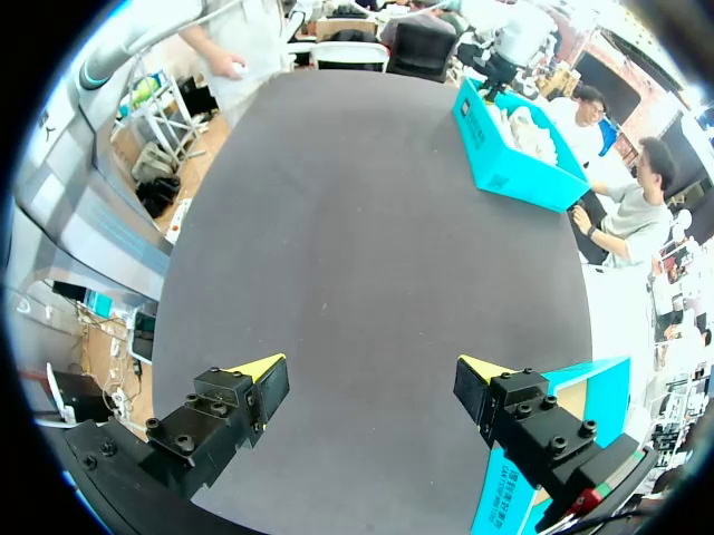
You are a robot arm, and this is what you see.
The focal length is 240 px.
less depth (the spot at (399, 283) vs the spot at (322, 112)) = spot at (399, 283)
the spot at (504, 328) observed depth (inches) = 15
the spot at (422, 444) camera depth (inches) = 12
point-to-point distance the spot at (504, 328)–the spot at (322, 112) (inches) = 27
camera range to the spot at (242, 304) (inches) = 13
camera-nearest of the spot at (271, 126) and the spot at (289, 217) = spot at (289, 217)
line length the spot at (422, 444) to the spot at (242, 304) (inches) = 15
